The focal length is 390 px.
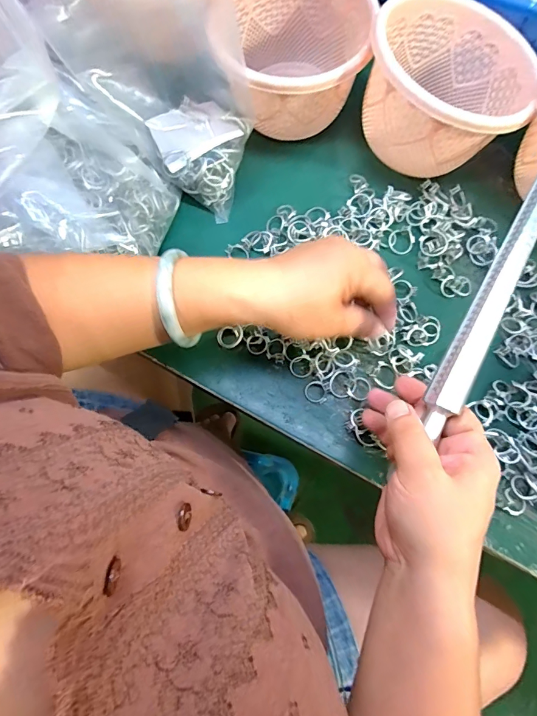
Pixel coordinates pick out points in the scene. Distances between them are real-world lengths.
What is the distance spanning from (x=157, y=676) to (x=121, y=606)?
28mm

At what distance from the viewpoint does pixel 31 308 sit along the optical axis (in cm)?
23.7

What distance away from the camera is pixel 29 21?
264mm

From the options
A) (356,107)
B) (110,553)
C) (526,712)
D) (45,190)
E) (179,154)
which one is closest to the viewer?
(110,553)

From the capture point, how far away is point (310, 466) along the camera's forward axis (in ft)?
3.332

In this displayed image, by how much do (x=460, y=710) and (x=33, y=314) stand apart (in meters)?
0.323

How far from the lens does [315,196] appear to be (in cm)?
39.3

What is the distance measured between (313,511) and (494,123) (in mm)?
873

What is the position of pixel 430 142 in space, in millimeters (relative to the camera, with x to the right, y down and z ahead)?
(137, -182, 331)

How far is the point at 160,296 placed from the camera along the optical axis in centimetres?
24.7

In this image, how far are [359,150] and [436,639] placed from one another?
0.410 metres

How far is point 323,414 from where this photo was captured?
1.047ft

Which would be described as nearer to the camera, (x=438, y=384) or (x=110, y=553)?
(x=110, y=553)

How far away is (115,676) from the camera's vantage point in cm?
13.1

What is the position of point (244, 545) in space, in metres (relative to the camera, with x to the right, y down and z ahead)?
(-0.013, 0.097, 0.198)

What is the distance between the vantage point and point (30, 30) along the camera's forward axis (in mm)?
269

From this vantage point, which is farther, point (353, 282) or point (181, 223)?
point (181, 223)

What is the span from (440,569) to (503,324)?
0.230 m

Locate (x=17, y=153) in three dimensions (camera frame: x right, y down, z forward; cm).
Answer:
(-19.0, -15.4, 29.5)

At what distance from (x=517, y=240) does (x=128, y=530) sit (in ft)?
0.865

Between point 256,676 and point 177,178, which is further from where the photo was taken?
point 177,178

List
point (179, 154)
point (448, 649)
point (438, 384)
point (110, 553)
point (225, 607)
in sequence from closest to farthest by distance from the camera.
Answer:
point (110, 553) → point (225, 607) → point (448, 649) → point (438, 384) → point (179, 154)

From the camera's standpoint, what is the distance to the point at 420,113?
0.313 metres
